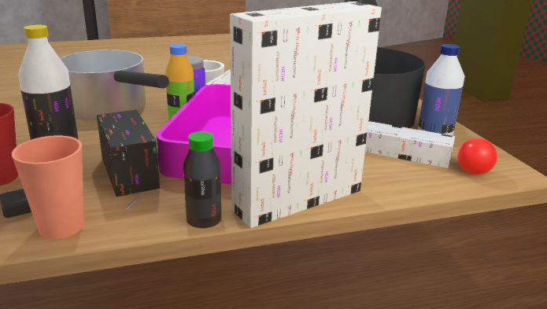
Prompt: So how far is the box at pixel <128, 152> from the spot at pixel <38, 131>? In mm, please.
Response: Around 156 millimeters

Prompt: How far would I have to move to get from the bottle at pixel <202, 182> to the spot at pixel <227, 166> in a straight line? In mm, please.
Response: Around 124 millimeters

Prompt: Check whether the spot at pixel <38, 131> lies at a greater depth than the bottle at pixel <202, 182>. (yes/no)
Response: Yes

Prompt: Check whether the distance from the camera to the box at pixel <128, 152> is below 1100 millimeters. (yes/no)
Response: Yes

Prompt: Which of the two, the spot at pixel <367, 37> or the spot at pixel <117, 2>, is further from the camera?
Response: The spot at pixel <117, 2>

